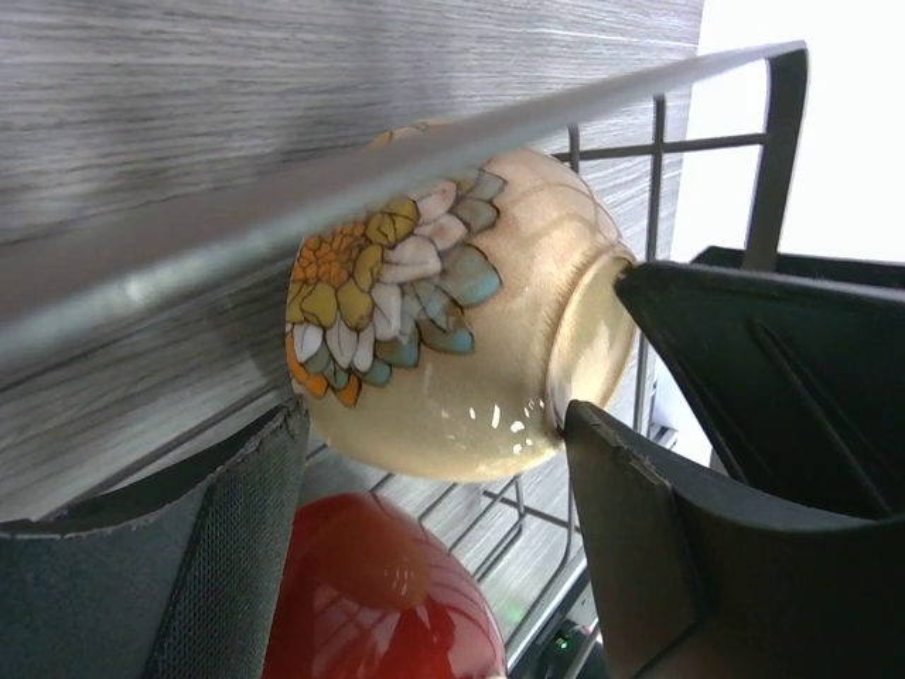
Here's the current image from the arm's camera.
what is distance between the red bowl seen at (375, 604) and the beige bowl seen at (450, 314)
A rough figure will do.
0.08 meters

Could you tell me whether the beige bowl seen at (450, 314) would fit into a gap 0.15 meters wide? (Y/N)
Y

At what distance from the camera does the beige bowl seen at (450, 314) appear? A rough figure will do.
0.13 meters

